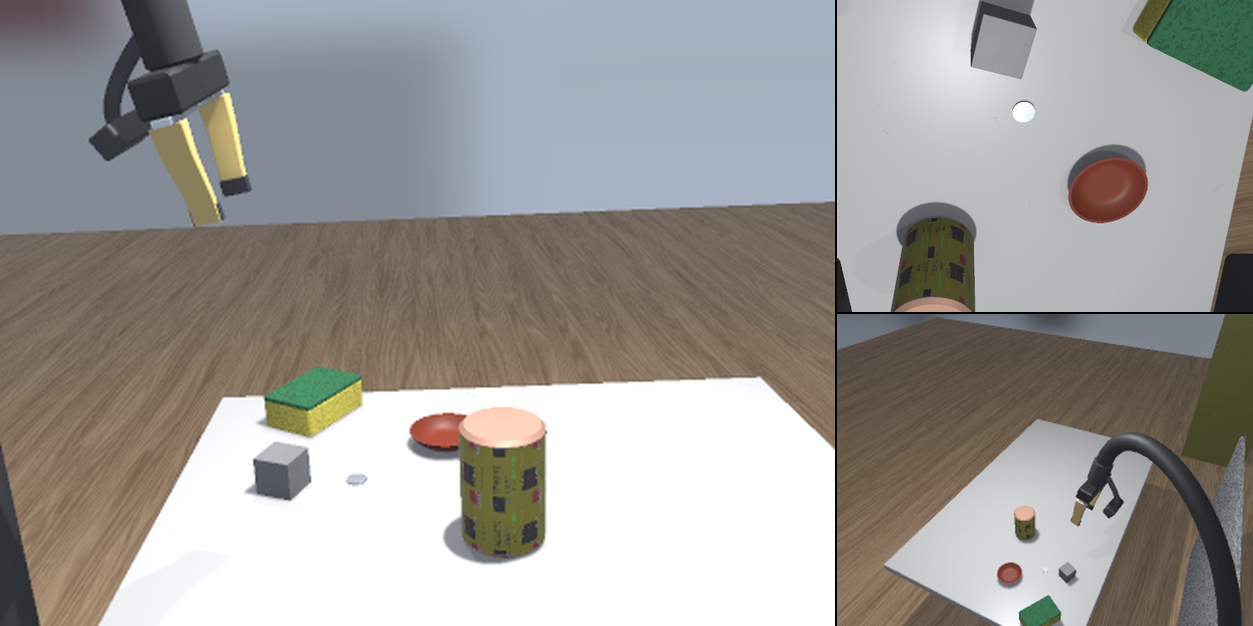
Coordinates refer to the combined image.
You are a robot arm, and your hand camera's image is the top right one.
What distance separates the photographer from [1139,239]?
1.611ft

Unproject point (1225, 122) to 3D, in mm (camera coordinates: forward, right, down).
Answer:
(421, 177, -33)

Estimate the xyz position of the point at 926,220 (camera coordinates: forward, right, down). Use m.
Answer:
(0.420, -0.121, 0.065)

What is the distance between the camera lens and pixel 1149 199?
45.9 centimetres

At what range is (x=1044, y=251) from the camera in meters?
0.477

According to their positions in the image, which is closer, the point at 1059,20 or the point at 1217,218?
the point at 1059,20

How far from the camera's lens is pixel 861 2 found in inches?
12.26

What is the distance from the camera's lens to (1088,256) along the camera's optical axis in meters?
0.493

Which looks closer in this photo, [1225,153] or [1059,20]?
[1059,20]

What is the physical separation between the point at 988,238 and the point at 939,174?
0.323ft

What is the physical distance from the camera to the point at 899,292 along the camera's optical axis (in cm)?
35.3

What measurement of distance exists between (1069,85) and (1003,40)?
3.48 inches

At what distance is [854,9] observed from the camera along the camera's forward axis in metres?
0.313

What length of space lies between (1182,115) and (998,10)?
203 mm

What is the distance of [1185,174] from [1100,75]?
154 millimetres

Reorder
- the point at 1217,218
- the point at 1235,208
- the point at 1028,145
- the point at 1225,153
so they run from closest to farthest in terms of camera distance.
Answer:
the point at 1028,145 < the point at 1225,153 < the point at 1217,218 < the point at 1235,208

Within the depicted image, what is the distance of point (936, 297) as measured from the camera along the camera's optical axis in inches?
13.32
